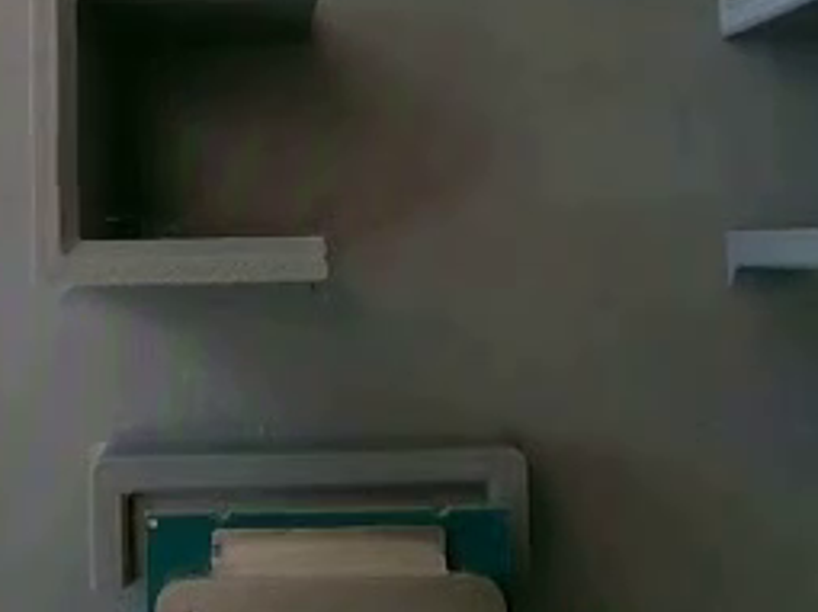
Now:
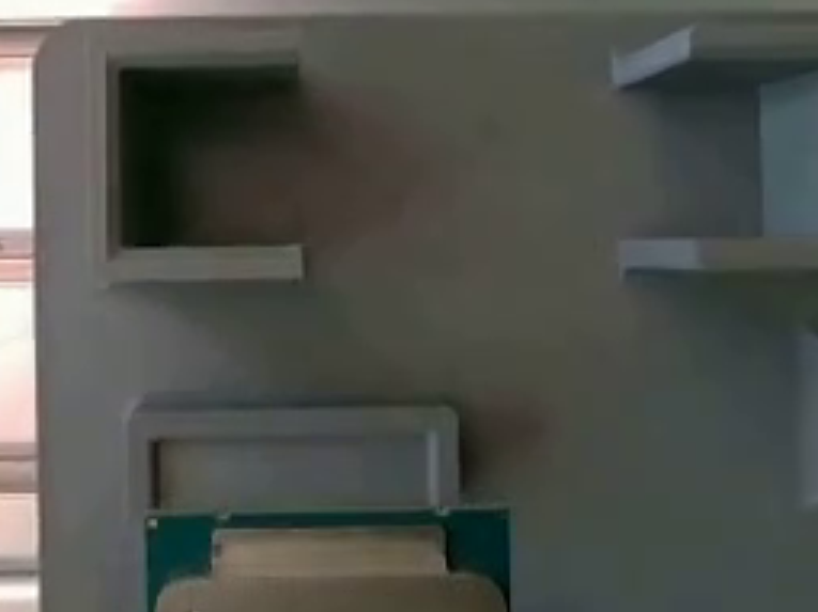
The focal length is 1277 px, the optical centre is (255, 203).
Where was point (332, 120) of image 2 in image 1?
[360, 76]
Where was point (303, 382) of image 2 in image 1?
[322, 415]
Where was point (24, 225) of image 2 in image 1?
out of view
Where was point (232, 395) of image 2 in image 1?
[231, 432]
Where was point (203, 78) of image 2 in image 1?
[193, 14]
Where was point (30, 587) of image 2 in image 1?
out of view
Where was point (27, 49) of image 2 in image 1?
out of view
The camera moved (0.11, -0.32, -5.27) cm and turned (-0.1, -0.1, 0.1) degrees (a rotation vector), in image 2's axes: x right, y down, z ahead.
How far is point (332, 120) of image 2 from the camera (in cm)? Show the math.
Match in image 1: (360, 76)
Lens distortion: small
Corrected for the turn = (360, 76) rotated by (0.1, 0.1, -0.1) degrees = (362, 74)
Parallax in y = 74 − 120 = -46 px
Pixels from centre = 74 − 203 = -129 px
Depth = (focal length × move down − pixels from centre × move ahead) / parallax = (1277 × (-0.32) − (-129) × (-5.27)) / (-46) = (-408.64 − 679.83) / (-46) = -1088.47 / (-46) = 23.7 cm
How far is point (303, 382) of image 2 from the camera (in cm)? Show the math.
Match in image 1: (322, 415)
Lens distortion: small
Corrected for the turn = (322, 415) rotated by (0.1, 0.1, -0.1) degrees = (325, 413)
Parallax in y = 413 − 382 = 31 px
Pixels from centre = 413 − 203 = 210 px
Depth = (focal length × move down − pixels from centre × move ahead) / parallax = (1277 × (-0.32) − 210 × (-5.27)) / 31 = (-408.64 − (-1106.7)) / 31 = 698.06 / 31 = 22.5 cm
